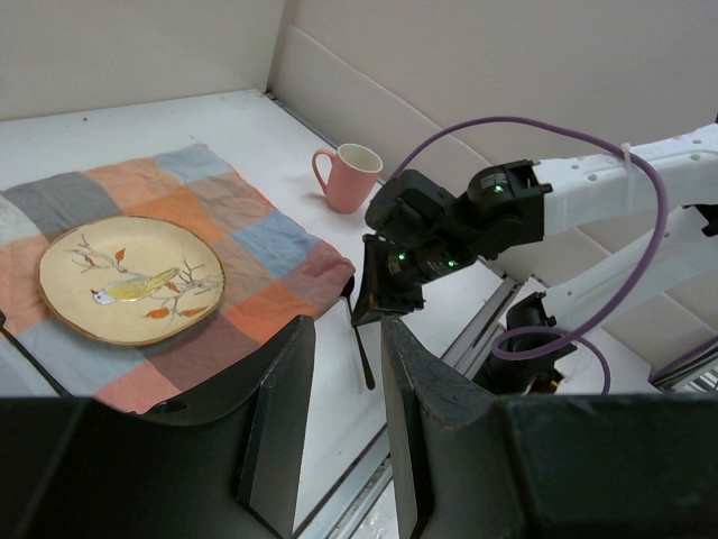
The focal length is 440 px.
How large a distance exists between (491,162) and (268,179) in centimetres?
41.7

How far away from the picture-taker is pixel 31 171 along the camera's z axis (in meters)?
0.592

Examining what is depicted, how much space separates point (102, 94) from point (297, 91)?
1.379 feet

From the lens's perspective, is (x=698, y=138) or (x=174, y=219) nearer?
(x=698, y=138)

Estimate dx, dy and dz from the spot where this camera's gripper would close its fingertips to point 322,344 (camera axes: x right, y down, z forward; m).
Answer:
(-0.047, 0.074, 0.429)

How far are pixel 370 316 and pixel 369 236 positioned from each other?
0.101 metres

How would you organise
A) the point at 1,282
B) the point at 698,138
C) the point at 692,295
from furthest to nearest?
1. the point at 692,295
2. the point at 1,282
3. the point at 698,138

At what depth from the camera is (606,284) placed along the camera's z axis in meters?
0.494

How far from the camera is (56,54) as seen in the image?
0.635 m

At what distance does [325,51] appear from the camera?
3.044 ft

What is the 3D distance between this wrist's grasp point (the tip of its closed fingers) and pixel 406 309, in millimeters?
387

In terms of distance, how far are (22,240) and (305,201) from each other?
0.412m

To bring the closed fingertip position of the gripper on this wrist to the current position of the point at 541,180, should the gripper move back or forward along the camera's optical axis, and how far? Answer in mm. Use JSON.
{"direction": "forward", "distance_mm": 253}

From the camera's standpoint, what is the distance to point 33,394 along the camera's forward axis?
40.0 centimetres

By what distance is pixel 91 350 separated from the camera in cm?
45.1

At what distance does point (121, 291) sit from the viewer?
50.9 centimetres

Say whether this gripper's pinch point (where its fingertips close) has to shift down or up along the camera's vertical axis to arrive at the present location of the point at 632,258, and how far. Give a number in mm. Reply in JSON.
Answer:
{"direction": "up", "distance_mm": 35}

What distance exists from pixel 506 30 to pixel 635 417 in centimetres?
83.5

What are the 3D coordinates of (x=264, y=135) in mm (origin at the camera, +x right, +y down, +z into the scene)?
(-196, -280, 872)

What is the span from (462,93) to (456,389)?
0.823 meters

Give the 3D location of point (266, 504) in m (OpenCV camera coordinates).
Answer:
(-0.016, 0.039, 0.074)

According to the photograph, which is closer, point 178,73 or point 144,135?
point 144,135

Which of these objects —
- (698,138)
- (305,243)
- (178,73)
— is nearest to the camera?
(698,138)

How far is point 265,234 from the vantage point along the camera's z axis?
66.0 centimetres

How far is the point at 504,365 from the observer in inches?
24.20

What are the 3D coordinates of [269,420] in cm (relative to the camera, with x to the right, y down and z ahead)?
(-1.6, 2.5, 7.6)

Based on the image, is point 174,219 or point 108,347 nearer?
point 108,347
